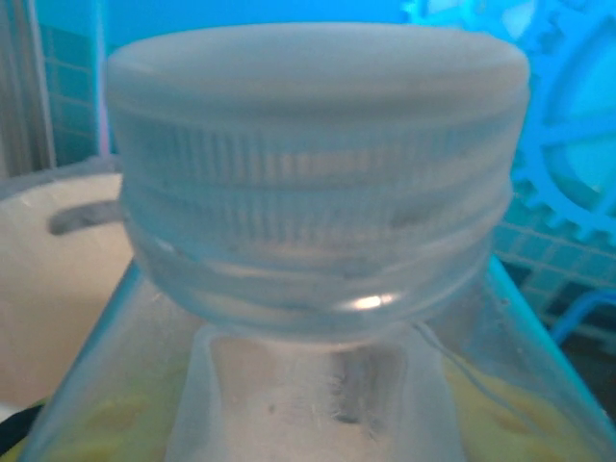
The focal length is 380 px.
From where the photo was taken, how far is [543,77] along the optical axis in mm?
330

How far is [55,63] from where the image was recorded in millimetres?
372

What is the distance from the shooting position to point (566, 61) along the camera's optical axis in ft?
1.054

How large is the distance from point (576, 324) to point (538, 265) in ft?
0.363

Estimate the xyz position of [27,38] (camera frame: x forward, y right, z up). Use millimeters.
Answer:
(358, -270, 186)

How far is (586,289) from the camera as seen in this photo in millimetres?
435

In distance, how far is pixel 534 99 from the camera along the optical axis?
34.0cm

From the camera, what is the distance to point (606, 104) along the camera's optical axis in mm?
335

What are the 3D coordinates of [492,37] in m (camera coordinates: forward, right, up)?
(0.319, 0.159, 0.167)

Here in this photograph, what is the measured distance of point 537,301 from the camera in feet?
1.484

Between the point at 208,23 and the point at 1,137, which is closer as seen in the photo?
the point at 208,23

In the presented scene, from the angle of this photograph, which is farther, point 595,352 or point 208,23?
point 595,352

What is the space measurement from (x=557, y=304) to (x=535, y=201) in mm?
151

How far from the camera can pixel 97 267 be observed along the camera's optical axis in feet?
1.215

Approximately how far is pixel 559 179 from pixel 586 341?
24.0 centimetres

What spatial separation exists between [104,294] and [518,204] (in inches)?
17.52

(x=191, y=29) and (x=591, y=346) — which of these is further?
(x=591, y=346)

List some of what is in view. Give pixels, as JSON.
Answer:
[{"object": "white cap", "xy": [318, 164]}]
